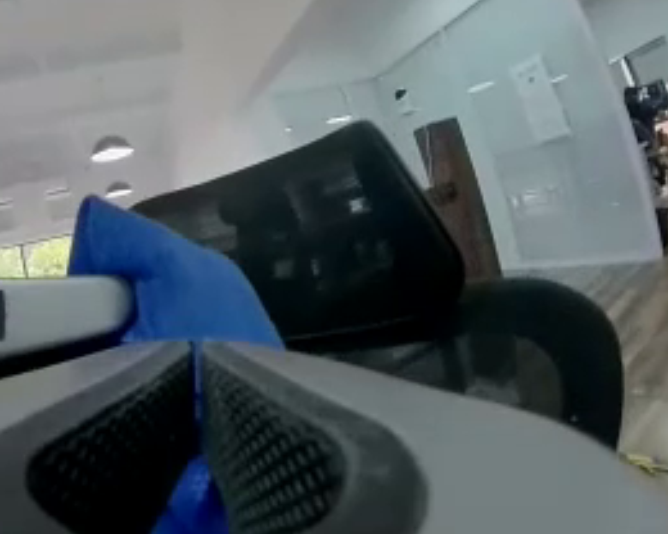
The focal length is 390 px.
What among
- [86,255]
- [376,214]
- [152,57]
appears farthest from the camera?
[152,57]

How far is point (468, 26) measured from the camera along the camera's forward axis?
3231mm

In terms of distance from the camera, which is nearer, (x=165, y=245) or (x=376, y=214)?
(x=165, y=245)

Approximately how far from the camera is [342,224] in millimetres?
303

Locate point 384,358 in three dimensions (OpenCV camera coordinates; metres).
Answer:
(0.039, 0.070, 0.323)

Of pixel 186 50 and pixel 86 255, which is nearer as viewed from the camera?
pixel 86 255

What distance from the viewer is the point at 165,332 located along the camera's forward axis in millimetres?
150

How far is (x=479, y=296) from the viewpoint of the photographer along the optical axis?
297mm

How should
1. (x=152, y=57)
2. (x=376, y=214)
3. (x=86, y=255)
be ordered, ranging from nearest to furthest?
(x=86, y=255) → (x=376, y=214) → (x=152, y=57)

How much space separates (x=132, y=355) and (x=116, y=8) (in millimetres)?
4329

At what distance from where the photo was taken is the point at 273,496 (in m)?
0.09

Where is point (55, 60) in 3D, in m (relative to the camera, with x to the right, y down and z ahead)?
(-3.020, -2.224, 3.113)

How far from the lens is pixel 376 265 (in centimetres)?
29.0

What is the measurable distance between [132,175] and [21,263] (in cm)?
241.7

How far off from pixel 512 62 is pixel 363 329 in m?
3.60

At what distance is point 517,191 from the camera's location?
3.61 m

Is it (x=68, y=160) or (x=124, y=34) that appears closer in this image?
(x=124, y=34)

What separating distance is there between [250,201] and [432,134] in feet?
4.87

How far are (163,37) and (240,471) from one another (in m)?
4.90

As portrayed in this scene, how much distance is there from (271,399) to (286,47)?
108.56 inches

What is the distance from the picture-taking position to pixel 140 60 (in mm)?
3837

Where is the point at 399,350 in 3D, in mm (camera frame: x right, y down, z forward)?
(50, 64, 319)

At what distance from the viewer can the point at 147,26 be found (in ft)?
11.15
